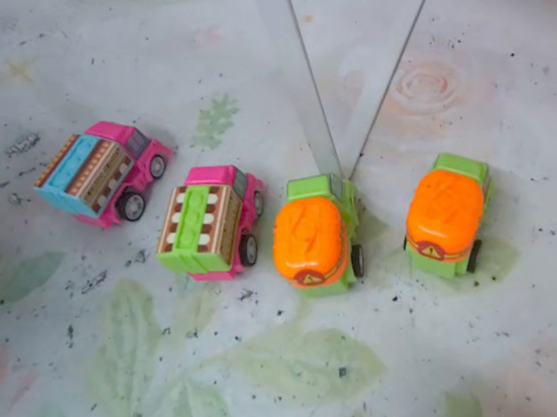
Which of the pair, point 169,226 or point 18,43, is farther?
point 18,43

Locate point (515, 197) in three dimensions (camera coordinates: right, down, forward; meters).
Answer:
(0.104, -0.004, 0.187)

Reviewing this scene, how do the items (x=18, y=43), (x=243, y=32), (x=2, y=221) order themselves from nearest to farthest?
(x=2, y=221) → (x=243, y=32) → (x=18, y=43)

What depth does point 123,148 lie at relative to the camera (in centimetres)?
22.6

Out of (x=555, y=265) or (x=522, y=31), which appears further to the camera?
(x=522, y=31)

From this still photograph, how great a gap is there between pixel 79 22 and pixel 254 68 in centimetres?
13.2

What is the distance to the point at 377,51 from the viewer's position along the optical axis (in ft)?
0.826

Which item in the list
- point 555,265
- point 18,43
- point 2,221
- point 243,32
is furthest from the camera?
point 18,43

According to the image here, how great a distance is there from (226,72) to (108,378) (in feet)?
0.513

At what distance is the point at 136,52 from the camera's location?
0.304m

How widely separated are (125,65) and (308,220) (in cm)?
18.2

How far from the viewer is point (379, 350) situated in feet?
0.573

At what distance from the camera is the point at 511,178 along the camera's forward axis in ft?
0.628

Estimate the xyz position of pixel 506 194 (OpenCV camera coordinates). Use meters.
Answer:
(0.101, -0.006, 0.188)

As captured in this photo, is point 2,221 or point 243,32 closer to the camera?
point 2,221

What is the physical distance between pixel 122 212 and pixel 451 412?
164 millimetres

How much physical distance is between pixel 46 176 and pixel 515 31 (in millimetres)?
235

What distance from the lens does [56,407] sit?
0.676 ft

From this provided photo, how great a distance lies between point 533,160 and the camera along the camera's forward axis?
0.192m

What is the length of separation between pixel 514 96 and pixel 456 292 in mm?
102

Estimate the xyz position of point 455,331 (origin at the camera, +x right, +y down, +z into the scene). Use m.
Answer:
(0.069, 0.045, 0.168)

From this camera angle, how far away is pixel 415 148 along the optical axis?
21.4 centimetres

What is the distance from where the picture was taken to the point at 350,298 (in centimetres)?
18.8
